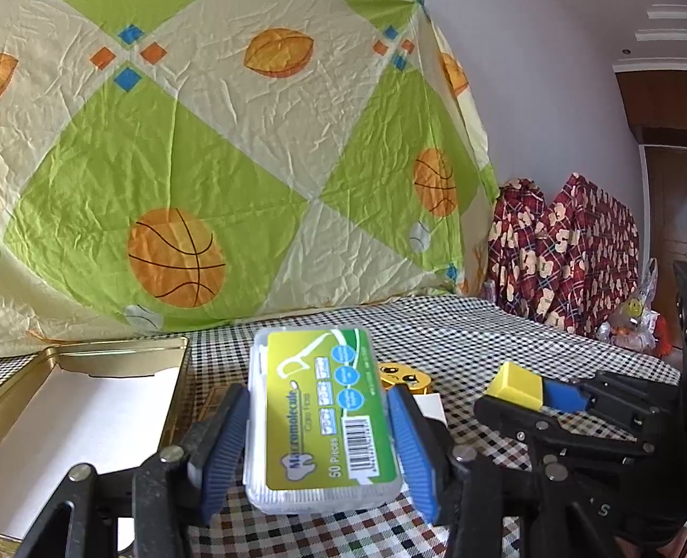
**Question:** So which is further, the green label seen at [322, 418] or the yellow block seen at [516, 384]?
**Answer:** the yellow block

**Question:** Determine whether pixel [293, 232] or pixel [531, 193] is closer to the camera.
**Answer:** pixel [293, 232]

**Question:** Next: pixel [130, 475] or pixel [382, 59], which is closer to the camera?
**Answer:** pixel [130, 475]

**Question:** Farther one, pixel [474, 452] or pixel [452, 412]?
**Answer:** pixel [452, 412]

